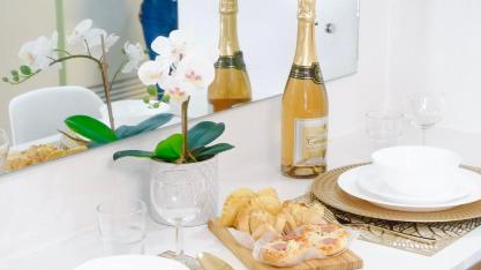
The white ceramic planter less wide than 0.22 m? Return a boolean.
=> true
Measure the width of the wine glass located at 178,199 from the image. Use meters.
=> roughly 0.08 m
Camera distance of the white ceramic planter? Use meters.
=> roughly 2.27 m
